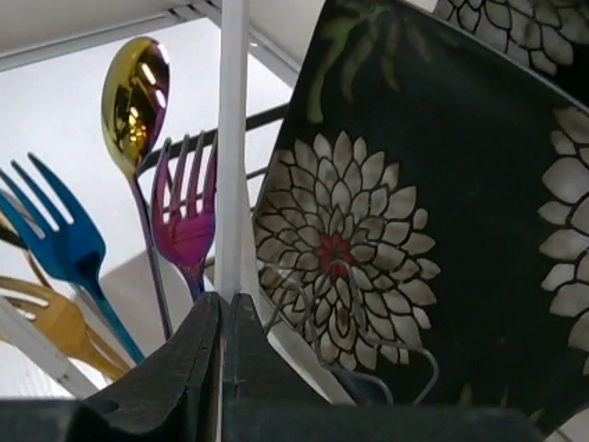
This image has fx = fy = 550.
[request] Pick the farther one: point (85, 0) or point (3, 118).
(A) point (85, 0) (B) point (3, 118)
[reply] A
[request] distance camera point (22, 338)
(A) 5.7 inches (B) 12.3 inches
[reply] A
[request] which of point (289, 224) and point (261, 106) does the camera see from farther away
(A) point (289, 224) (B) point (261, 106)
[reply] B
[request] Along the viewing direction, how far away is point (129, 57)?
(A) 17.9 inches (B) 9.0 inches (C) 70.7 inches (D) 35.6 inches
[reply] B
